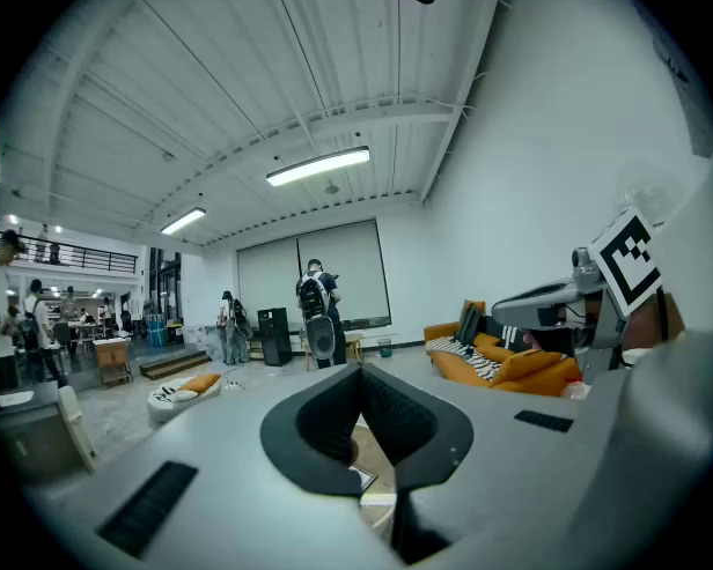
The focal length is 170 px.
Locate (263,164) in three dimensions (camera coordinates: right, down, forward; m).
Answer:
(-1.205, -1.546, 1.831)

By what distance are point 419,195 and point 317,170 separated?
2.238 m

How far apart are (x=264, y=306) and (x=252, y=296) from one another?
415 millimetres

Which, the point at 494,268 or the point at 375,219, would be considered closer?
the point at 494,268

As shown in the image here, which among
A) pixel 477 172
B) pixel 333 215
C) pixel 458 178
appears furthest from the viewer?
pixel 333 215

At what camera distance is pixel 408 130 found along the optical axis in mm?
1611

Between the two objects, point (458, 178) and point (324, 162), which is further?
point (458, 178)

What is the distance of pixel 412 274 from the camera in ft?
10.657

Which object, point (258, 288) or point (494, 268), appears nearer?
point (494, 268)

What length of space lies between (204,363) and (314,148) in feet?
14.795

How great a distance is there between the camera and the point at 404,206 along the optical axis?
3264 mm

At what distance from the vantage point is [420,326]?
321.3cm

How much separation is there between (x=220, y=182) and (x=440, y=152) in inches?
119.58

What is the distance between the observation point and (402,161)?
2204 millimetres

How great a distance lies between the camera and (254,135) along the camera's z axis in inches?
53.55

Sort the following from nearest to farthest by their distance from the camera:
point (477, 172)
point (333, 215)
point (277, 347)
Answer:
point (477, 172), point (277, 347), point (333, 215)

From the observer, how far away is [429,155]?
206.9cm

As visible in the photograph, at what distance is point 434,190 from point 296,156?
2.413 metres

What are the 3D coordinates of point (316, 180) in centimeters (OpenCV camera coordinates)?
(-62.2, -161.7, 244.2)

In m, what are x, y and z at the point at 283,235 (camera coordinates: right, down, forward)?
(-1.612, -1.088, 3.599)

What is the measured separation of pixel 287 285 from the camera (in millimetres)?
3746

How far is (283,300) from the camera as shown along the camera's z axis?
375.0 centimetres

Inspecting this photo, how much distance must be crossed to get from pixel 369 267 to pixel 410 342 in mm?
1682
